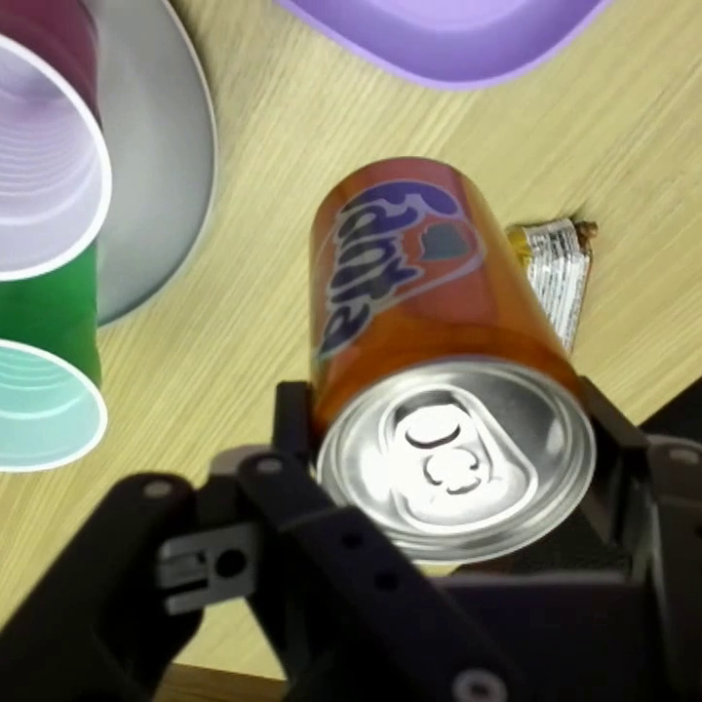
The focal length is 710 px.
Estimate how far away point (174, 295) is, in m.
0.43
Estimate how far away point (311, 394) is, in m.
0.15
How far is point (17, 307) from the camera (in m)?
0.31
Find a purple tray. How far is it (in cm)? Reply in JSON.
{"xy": [457, 45], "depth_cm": 33.1}
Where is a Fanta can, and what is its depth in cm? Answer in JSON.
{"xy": [453, 432], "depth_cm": 14.2}
